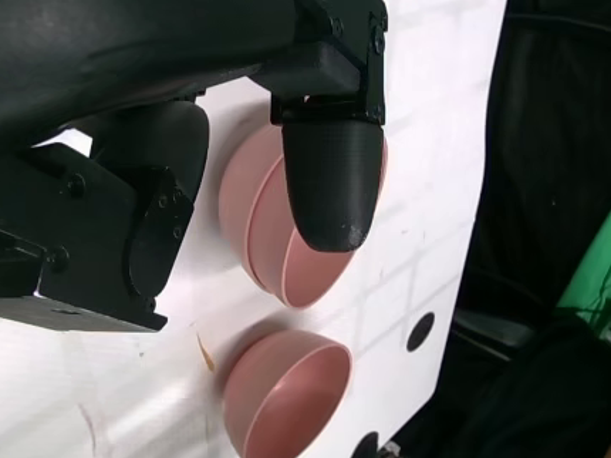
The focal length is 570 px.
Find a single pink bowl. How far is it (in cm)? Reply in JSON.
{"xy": [287, 401], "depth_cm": 49.8}
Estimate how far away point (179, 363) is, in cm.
40.5
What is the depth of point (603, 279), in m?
1.009
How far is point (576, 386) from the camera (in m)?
0.912
